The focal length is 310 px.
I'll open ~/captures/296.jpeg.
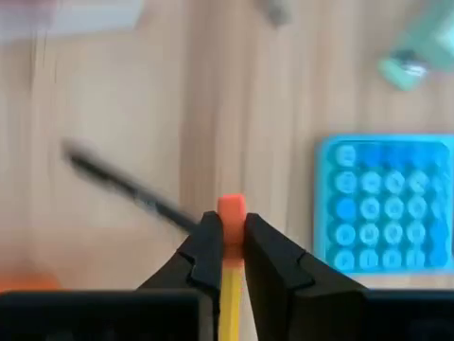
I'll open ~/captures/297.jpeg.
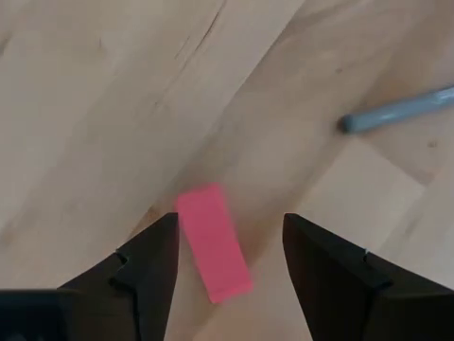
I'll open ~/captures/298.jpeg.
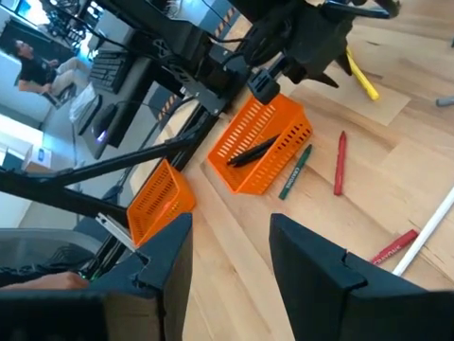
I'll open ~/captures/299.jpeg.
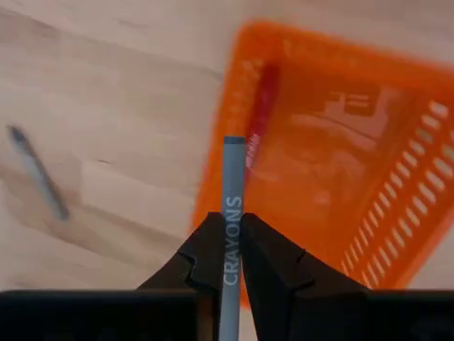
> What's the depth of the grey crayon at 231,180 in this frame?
It's 9.9 centimetres away.
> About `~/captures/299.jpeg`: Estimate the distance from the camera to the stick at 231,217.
10.1 centimetres or so.
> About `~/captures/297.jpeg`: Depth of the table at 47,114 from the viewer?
Its depth is about 12.8 centimetres.
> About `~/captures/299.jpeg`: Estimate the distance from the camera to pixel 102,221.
Looks like 26.2 centimetres.
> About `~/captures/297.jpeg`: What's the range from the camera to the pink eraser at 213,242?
About 13.0 centimetres from the camera.
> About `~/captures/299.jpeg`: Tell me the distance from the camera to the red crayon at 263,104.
I'd say 19.4 centimetres.
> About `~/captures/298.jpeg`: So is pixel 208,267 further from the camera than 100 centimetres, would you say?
Nope.
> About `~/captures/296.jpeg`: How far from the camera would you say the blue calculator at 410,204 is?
24.3 centimetres, roughly.
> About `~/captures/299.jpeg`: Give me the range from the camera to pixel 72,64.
Approximately 20.7 centimetres.
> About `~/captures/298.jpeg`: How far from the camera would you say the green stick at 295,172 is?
About 44.3 centimetres from the camera.
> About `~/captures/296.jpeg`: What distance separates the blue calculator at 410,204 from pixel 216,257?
That's roughly 22.4 centimetres.
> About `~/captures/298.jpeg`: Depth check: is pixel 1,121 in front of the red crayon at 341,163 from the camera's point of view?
Nope.
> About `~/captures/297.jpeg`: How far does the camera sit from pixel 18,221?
12.7 centimetres from the camera.
